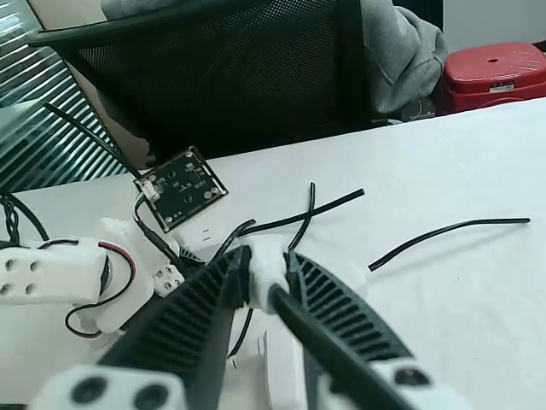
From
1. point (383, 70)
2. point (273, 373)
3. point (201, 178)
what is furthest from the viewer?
point (383, 70)

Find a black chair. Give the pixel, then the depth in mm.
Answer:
(214, 77), 531 mm

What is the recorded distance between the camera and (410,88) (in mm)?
585

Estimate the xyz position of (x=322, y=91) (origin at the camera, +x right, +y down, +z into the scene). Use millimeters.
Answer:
(80, -158, 569)

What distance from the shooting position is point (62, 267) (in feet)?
0.67

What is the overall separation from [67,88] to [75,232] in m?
0.55

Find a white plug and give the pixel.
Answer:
[265, 260]

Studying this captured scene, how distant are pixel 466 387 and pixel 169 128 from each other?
1.730 ft

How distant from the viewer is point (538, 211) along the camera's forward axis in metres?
0.30

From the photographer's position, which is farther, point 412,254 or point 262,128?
point 262,128

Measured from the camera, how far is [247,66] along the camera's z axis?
0.52 metres

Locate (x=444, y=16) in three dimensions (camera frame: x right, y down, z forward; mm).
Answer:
(505, -525, 1118)

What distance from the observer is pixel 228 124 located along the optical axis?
0.60 meters

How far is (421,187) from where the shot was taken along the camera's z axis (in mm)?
357

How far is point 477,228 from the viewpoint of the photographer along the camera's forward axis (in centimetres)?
30.3

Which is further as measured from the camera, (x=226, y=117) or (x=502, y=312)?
(x=226, y=117)

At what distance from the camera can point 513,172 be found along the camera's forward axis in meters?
0.34

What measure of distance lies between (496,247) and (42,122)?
86.3 cm

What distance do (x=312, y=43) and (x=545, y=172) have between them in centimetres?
31.0

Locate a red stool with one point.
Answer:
(490, 69)
